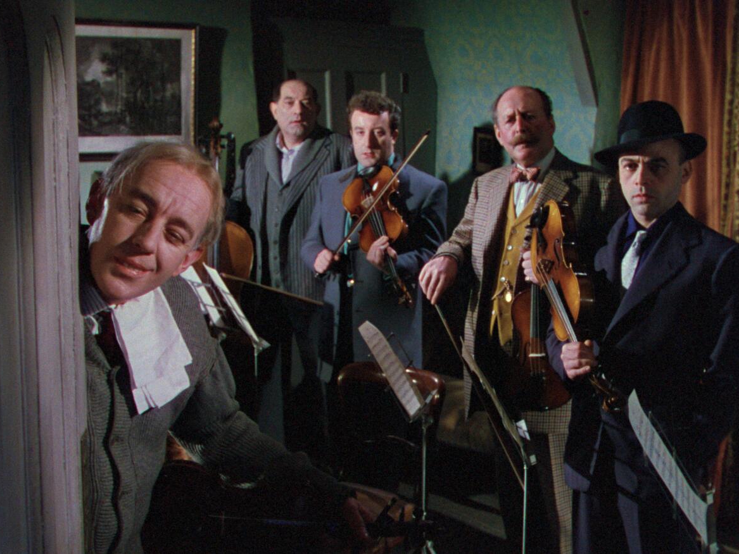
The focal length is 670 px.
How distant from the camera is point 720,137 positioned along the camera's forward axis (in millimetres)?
2400

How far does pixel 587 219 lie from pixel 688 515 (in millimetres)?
1280

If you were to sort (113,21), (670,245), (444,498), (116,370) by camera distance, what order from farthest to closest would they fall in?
(113,21)
(444,498)
(670,245)
(116,370)

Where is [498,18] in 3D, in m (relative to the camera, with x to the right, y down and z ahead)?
(0.70, -1.40, 3.65)

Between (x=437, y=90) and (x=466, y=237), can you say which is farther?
(x=437, y=90)

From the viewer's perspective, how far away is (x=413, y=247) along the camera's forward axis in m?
2.79

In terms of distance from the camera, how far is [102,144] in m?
3.89

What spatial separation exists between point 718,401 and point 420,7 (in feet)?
10.6

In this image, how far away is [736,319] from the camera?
1552 mm

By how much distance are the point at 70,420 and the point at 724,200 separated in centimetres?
228

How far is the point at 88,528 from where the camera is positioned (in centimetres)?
112

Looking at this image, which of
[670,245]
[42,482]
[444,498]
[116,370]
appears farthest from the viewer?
[444,498]

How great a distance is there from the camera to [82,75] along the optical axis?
3839mm

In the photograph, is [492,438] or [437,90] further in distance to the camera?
[437,90]

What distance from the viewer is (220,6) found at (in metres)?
4.02

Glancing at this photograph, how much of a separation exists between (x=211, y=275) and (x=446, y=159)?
2002 mm

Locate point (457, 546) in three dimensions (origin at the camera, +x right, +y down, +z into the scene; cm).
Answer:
(36, 112, 279)

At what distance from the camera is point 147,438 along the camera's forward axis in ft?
4.82

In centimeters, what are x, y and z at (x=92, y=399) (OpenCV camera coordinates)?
(-54, 24, 132)

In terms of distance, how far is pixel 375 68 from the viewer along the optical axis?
156 inches

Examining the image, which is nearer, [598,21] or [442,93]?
[598,21]

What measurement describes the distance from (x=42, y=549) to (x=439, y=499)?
2626 millimetres

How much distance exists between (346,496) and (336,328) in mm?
1488
